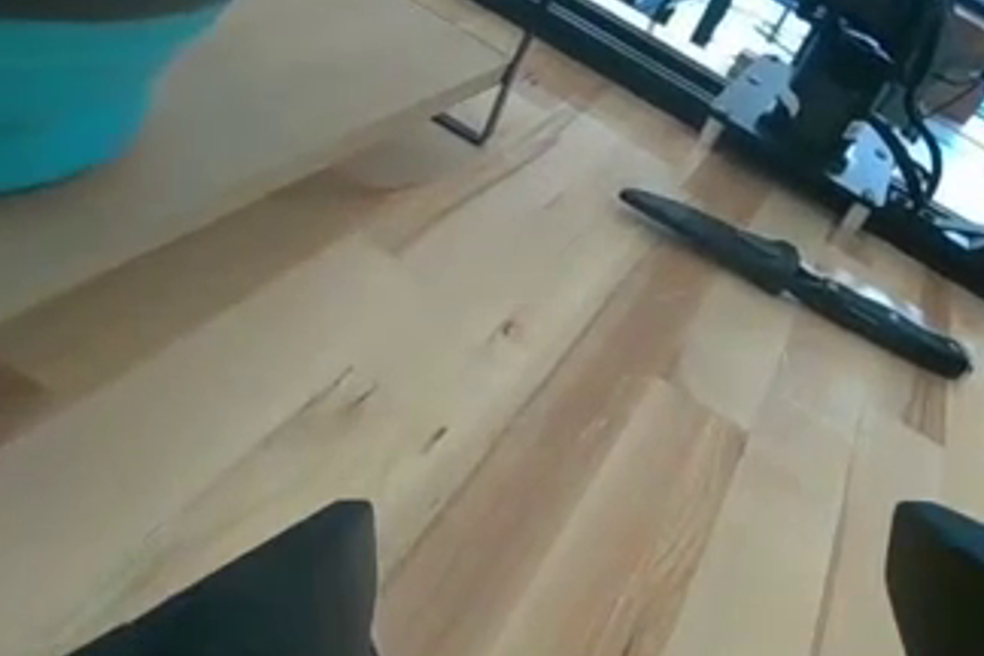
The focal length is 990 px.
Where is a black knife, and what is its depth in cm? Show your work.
Location: (754, 256)
Opposite edges: (628, 192), (970, 363)
Span in pixels = √((970 − 628)² + (363 − 192)²) = 382 px
Physical span ≈ 20.0 cm
Depth = focal length × physical span ÷ span in pixels = 990 × 20.0 ÷ 382 = 51.8 cm
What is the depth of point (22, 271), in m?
0.23
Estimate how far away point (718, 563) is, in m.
0.33
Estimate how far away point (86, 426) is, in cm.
26.3
